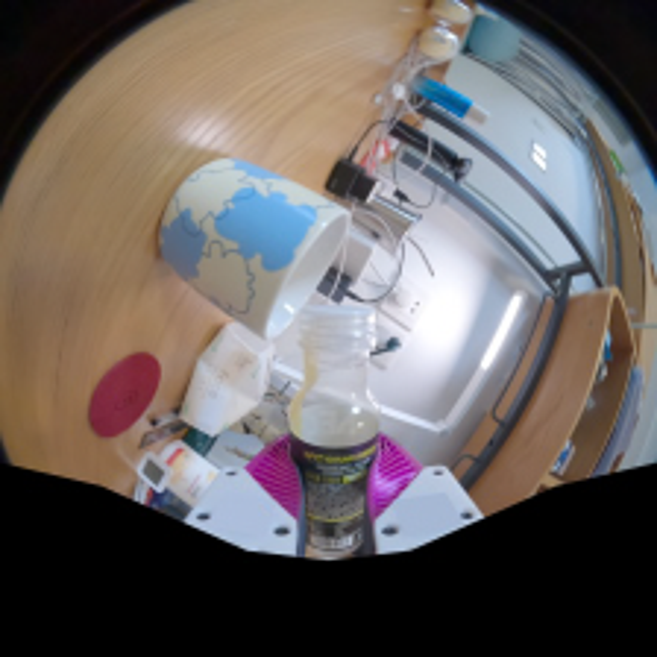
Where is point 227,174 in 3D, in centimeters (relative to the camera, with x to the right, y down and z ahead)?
(-5.1, -7.6, 10.3)

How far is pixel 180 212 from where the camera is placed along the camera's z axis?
100 mm

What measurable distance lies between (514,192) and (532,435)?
569 mm

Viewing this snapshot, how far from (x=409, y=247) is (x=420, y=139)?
241mm

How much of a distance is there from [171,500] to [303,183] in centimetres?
52.0

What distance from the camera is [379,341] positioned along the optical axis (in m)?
0.497

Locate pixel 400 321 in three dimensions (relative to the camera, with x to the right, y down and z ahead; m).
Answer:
(0.140, -0.012, 0.501)

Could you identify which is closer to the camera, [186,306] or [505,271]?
[186,306]

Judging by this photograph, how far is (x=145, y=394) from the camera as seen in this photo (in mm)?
175

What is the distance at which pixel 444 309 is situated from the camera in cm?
50.9

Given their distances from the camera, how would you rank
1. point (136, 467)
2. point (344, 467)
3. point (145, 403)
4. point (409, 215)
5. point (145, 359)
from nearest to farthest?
point (344, 467)
point (145, 359)
point (145, 403)
point (136, 467)
point (409, 215)

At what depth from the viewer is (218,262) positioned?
10.1 centimetres

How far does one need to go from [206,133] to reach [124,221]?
2.38 inches

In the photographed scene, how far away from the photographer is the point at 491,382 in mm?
506

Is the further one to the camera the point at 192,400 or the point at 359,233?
the point at 359,233

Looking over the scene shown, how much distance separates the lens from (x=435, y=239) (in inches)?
20.12

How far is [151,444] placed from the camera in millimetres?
229
